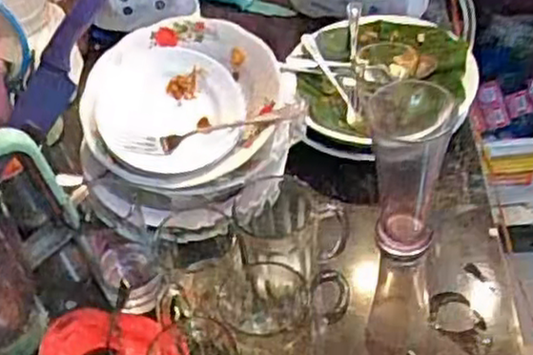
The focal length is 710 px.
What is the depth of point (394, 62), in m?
0.835
